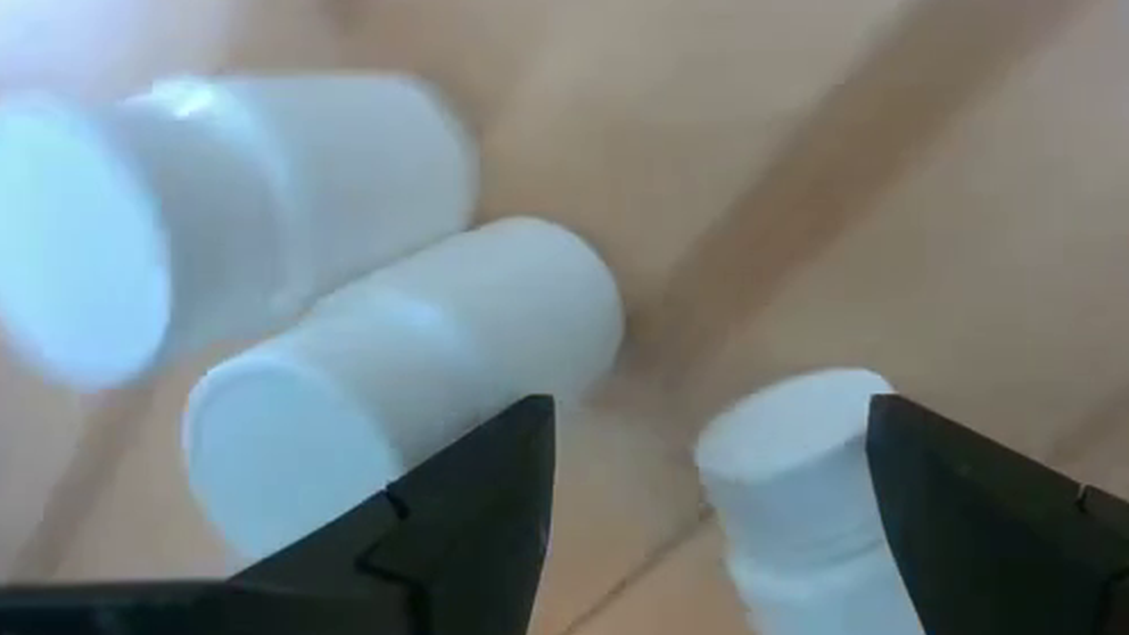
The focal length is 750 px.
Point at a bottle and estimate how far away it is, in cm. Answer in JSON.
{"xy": [165, 212], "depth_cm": 9.2}
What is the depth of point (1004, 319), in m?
0.13
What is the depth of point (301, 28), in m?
0.15
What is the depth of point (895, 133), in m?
0.13
